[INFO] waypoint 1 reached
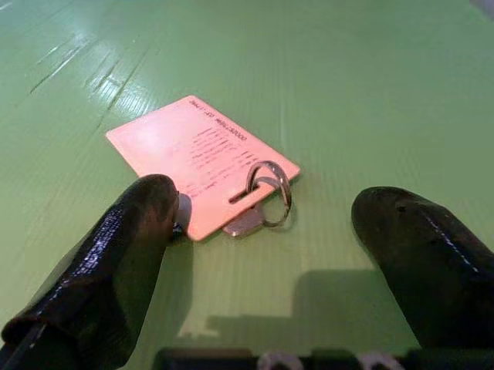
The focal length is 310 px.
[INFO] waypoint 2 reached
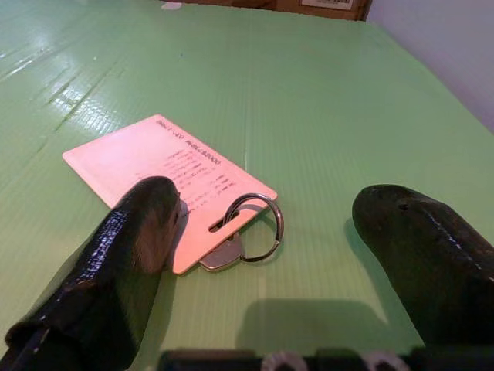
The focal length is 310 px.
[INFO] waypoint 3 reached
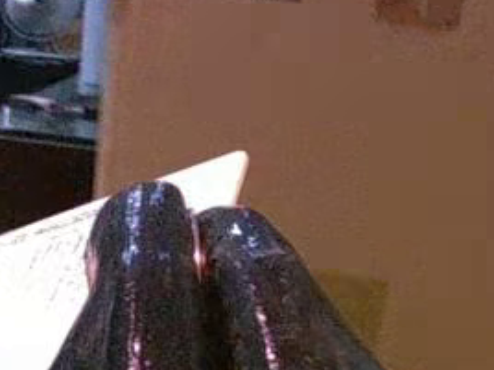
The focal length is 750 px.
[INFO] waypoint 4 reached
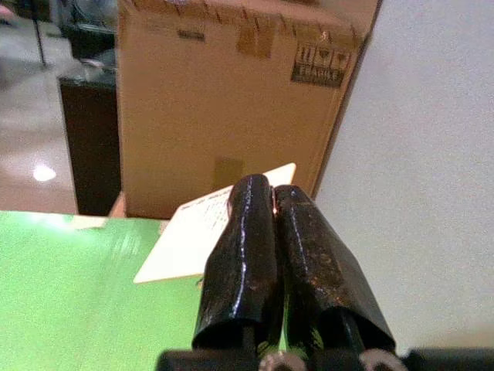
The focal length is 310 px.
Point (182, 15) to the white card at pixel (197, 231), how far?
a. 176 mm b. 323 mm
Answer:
b.
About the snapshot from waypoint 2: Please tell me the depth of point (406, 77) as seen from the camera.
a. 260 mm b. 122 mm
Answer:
a.
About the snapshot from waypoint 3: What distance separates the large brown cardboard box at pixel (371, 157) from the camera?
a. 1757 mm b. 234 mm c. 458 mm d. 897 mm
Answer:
c.
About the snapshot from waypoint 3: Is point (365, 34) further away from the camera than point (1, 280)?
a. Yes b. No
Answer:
a.
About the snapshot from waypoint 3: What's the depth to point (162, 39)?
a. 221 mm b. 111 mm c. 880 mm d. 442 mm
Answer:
d.
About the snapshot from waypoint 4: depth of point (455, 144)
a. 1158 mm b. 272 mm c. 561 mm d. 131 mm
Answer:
b.
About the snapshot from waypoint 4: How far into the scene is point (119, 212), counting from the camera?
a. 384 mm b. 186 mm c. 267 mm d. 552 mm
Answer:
d.
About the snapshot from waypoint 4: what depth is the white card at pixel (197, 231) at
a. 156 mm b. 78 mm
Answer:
a.
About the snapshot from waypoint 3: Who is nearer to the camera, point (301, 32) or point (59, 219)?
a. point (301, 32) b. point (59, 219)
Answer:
b.
